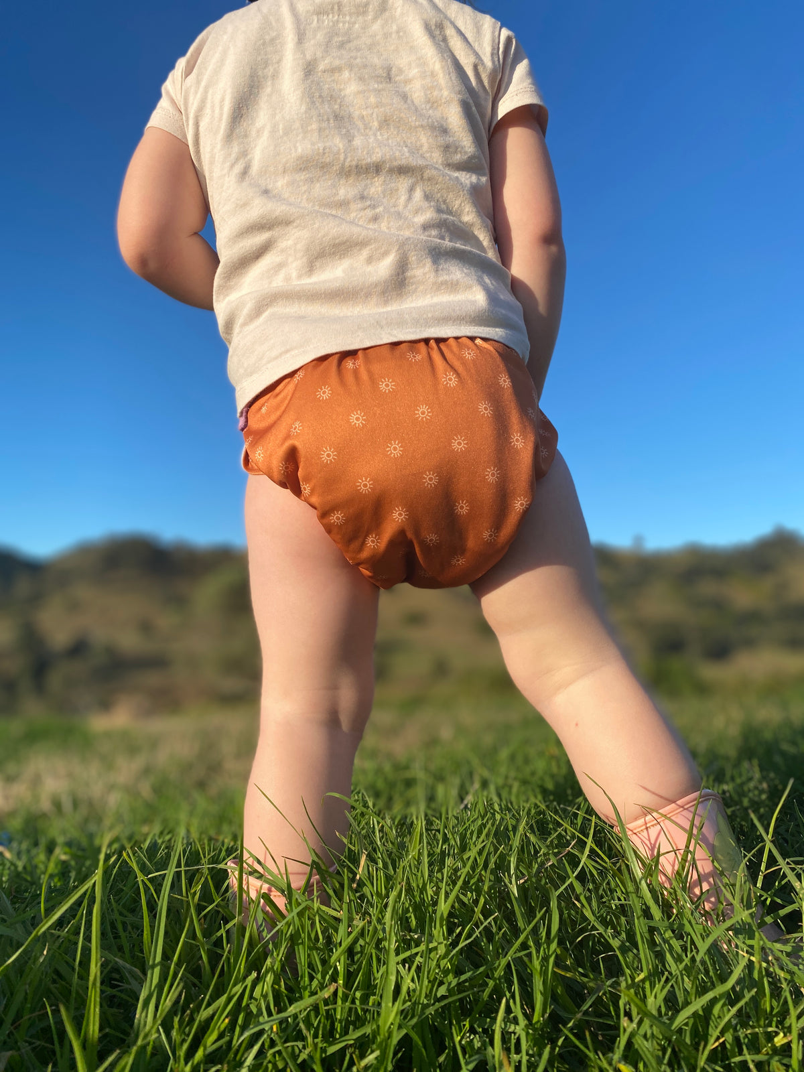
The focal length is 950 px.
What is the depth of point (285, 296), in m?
0.77
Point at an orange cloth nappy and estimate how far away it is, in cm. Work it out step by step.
Pixel: (409, 455)
Endpoints: (246, 429), (544, 474)
Size in pixels = √((544 − 246)² + (474 − 429)²) = 301 px
Physical size ≈ 23.0 cm
Distance from the camera = focal length × physical size / size in pixels = 950 × 23.0 / 301 = 72.6 cm
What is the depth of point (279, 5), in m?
0.85
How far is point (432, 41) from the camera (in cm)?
84.2
